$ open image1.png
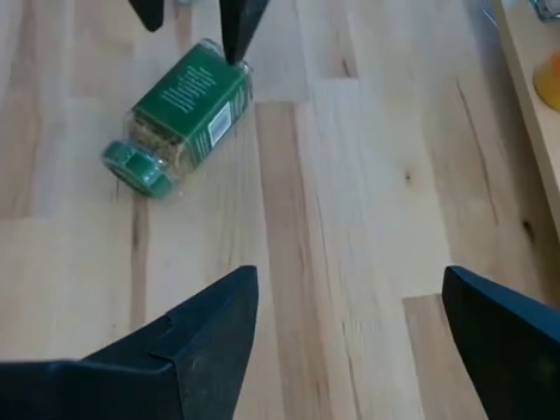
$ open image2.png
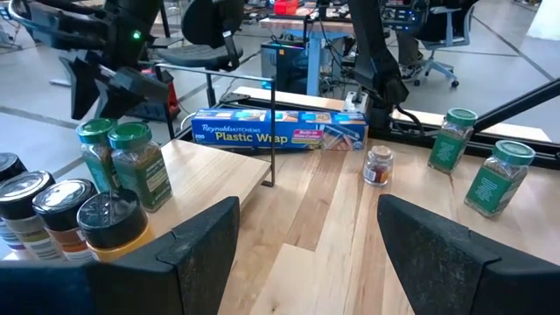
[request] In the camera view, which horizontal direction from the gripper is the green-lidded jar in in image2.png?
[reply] right
